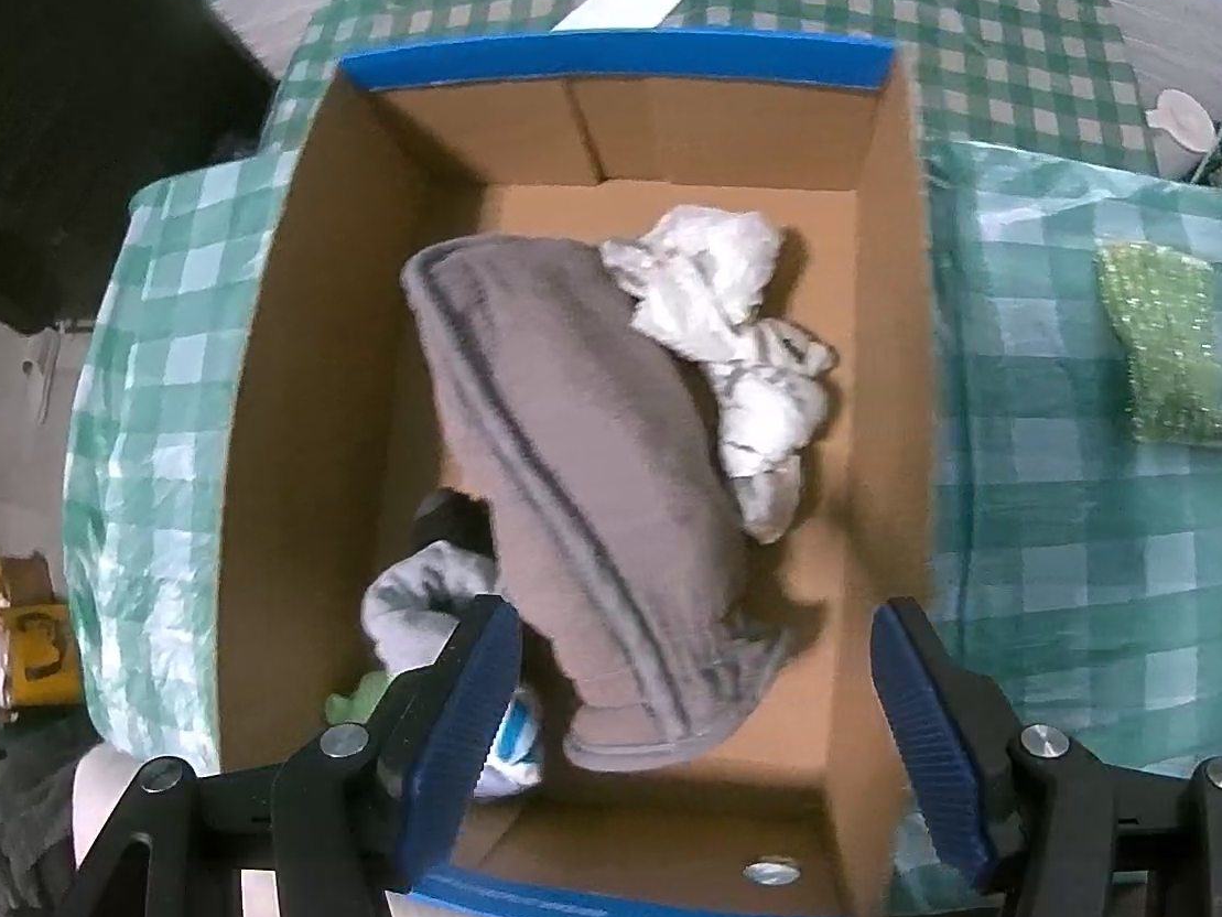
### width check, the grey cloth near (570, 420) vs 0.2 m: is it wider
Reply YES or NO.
NO

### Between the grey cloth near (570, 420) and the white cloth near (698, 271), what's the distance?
~83 mm

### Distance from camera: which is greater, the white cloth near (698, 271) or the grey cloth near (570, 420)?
the white cloth

